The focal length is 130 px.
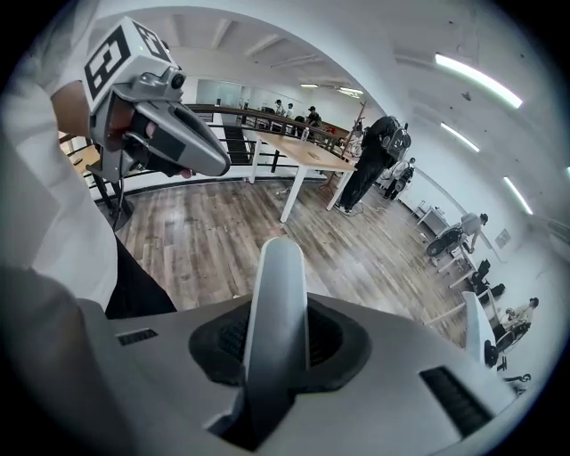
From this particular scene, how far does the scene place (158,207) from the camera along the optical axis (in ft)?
3.924

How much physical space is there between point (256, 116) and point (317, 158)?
106.4cm

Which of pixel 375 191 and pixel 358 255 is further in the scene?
pixel 375 191

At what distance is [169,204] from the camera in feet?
4.210

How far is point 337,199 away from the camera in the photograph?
2320 millimetres

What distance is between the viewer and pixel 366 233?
6.355 feet

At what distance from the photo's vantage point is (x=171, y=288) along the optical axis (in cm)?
76.8

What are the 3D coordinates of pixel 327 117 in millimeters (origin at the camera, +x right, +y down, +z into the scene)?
(2002, -4916, 4943)

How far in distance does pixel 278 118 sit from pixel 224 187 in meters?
1.268

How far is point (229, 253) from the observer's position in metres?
1.122

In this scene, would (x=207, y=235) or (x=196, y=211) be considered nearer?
(x=207, y=235)

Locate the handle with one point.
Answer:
[278,293]

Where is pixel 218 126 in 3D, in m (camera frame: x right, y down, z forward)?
(-0.813, -1.260, 1.390)

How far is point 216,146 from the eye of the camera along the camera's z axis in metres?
0.126

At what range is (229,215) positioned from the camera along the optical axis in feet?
4.674

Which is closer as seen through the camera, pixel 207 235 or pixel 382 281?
pixel 207 235

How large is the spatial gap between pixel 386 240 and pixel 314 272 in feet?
5.633

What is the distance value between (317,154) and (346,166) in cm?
39.2
